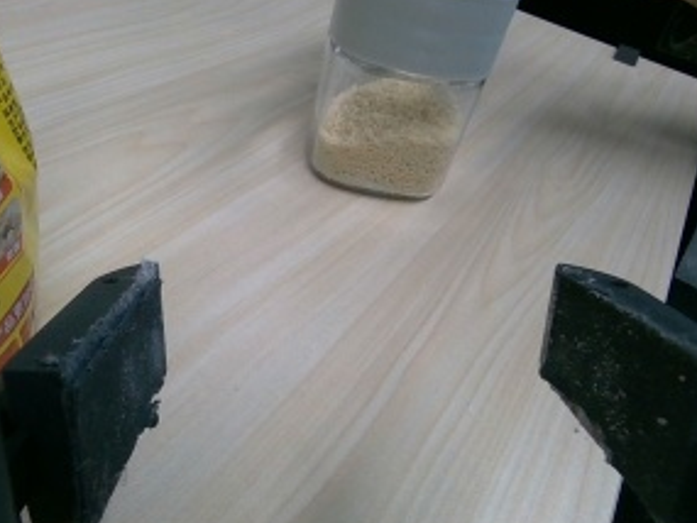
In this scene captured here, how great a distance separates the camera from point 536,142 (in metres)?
0.359

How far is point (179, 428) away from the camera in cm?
16.1

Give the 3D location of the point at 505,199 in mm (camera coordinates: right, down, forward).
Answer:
(86, -34, 299)

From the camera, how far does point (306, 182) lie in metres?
0.268

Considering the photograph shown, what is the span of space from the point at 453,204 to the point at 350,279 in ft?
0.291

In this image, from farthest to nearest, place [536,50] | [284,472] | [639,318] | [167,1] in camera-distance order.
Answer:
[536,50]
[167,1]
[284,472]
[639,318]

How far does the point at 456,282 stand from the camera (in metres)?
0.241

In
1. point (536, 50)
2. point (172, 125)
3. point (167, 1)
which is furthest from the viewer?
point (536, 50)

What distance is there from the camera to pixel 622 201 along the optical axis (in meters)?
0.328

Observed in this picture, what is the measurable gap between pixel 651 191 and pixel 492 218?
0.130 m

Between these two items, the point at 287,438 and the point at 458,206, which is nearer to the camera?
the point at 287,438

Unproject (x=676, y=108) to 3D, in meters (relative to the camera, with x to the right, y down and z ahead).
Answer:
(0.270, -0.127, 0.457)

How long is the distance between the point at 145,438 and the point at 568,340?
12.5 cm

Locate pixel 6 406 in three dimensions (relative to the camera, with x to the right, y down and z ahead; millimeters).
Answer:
(-43, 18, 62)

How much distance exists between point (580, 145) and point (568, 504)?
262mm

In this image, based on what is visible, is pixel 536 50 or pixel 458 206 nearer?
pixel 458 206

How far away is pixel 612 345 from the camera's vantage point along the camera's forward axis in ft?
0.271

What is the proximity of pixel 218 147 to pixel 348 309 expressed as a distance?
119 mm

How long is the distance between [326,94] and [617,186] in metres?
0.200

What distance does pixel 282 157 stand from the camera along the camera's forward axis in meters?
0.278

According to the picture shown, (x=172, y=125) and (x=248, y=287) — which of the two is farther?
(x=172, y=125)

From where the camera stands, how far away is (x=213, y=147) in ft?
0.891

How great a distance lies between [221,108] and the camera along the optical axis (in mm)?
301
